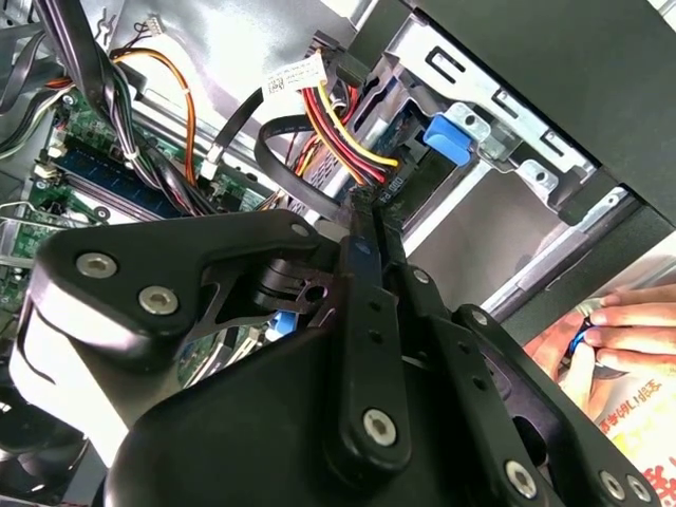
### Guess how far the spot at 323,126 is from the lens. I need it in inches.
6.0 inches

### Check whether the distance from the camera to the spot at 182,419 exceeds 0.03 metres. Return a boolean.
true

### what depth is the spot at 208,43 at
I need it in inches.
10.5 inches

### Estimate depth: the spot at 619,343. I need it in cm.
34.9 centimetres

